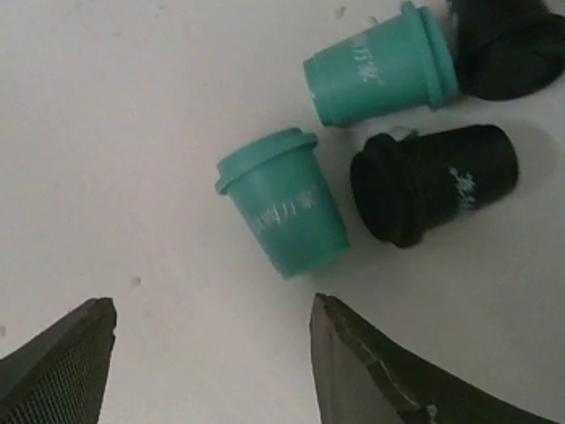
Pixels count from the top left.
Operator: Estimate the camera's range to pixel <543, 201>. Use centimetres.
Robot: 21.3 cm.
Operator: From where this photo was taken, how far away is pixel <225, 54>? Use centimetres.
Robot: 23.6 cm.
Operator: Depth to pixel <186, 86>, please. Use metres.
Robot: 0.234 m.
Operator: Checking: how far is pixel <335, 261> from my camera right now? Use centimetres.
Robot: 21.3 cm.
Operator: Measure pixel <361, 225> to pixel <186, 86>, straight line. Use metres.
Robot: 0.082 m.
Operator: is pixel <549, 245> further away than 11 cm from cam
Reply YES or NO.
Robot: YES.
